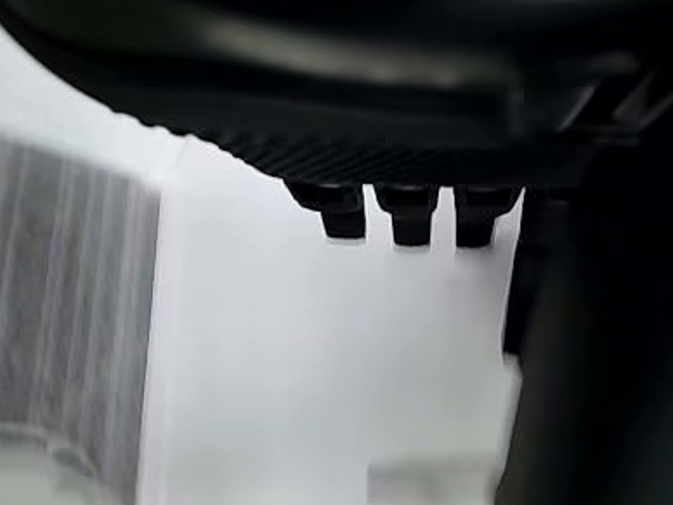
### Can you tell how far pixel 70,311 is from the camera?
25.9 inches

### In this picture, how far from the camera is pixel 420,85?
2.1 inches

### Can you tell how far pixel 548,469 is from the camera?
2.0 inches

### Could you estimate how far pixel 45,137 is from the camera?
27.8 inches

